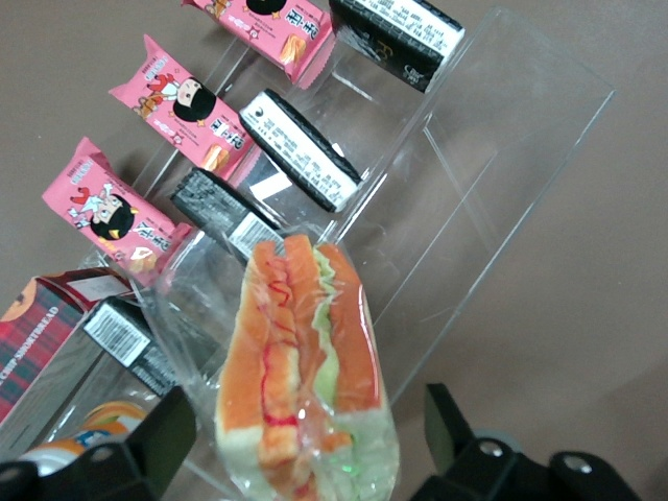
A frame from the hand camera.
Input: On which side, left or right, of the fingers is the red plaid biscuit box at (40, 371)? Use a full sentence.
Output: In this image, the red plaid biscuit box at (40, 371) sits on the gripper's left.
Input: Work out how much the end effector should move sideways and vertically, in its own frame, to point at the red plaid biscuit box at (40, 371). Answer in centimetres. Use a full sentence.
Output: The sideways and vertical offset from the gripper's axis to the red plaid biscuit box at (40, 371) is 17.7 cm left and 3.3 cm down.
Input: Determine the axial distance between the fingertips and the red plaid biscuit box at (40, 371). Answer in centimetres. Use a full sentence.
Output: The fingertips would draw level with the red plaid biscuit box at (40, 371) after a forward move of 8.9 cm.
